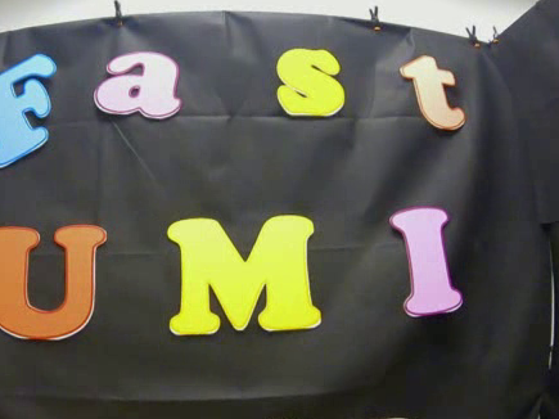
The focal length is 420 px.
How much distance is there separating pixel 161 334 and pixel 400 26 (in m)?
1.30

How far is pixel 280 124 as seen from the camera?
42.09 inches

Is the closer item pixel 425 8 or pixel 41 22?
pixel 41 22

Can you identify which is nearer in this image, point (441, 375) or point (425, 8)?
point (441, 375)

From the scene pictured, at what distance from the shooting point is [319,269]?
0.95m

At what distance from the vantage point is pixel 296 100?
3.588 feet

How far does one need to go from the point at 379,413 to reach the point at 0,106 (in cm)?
137.9

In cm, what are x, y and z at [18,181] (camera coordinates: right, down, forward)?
(-65.7, -10.0, 89.8)

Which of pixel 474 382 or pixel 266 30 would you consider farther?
pixel 266 30

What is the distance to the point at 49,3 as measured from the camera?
1.14m

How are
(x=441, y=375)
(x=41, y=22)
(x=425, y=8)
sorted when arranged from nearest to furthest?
(x=441, y=375) < (x=41, y=22) < (x=425, y=8)

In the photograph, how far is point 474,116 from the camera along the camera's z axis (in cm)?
114.5

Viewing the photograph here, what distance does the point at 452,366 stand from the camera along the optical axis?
935mm

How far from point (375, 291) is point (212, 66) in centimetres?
80.5

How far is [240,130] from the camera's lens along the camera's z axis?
1.05 meters

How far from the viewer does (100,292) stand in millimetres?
855

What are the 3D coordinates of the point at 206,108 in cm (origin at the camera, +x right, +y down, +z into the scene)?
(-18.4, -30.9, 105.7)

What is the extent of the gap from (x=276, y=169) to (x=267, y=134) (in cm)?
11.3

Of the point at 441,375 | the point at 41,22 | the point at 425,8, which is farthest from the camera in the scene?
the point at 425,8

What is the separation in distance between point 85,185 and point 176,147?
10.04 inches

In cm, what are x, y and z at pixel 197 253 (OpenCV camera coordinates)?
(-18.8, 11.5, 92.2)

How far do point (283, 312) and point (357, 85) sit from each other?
0.75m

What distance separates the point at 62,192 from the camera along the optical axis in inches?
36.14
